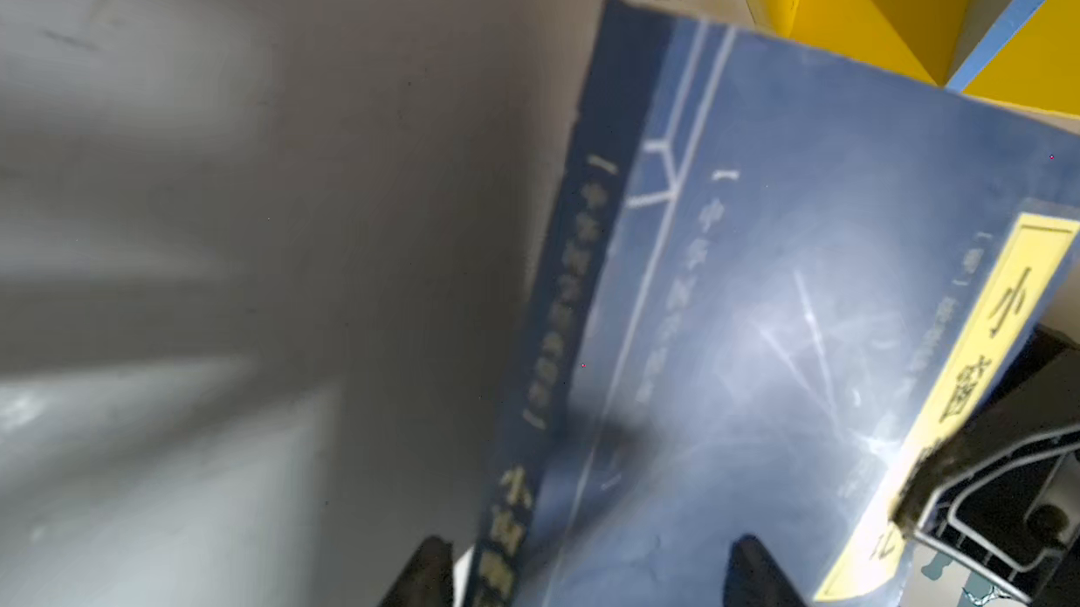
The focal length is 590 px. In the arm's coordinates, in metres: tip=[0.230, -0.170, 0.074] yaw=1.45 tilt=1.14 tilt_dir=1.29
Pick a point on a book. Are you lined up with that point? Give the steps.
Book: pixel (816, 233)
Spot straight below the gripper: (294, 422)
Error right in the picture ≈ 0.036 m
Error up in the picture ≈ 0.044 m
Picture right, in the arm's axes = (cos(yaw), sin(yaw)) = (cos(1.45), sin(1.45)) = (0.121, 0.993)
Picture up, in the arm's axes = (-sin(yaw), cos(yaw)) = (-0.993, 0.121)
Move = error right × picture right + error up × picture up = 0.036 × (0.121, 0.993) + 0.044 × (-0.993, 0.121) = (-0.039, 0.041) m
Target = tip + move = (0.230, -0.170) + (-0.039, 0.041) = (0.191, -0.129) m
Distance to move = √((-0.039)² + 0.041²) = 0.057 m
Lined up (within 0.02 m)? 0.057 ≥ 0.02, so no
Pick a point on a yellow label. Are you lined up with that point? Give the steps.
Yellow label: pixel (1038, 244)
Spot straight below the gripper: (294, 422)
Error right in the picture ≈ 0.096 m
Error up in the picture ≈ 0.016 m
Picture right, in the arm's axes = (cos(yaw), sin(yaw)) = (cos(1.45), sin(1.45)) = (0.121, 0.993)
Picture up, in the arm's axes = (-sin(yaw), cos(yaw)) = (-0.993, 0.121)
Move = error right × picture right + error up × picture up = 0.096 × (0.121, 0.993) + 0.016 × (-0.993, 0.121) = (-0.004, 0.097) m
Target = tip + move = (0.230, -0.170) + (-0.004, 0.097) = (0.226, -0.073) m
Distance to move = √((-0.004)² + 0.097²) = 0.097 m
Lined up (within 0.02 m)? 0.097 ≥ 0.02, so no
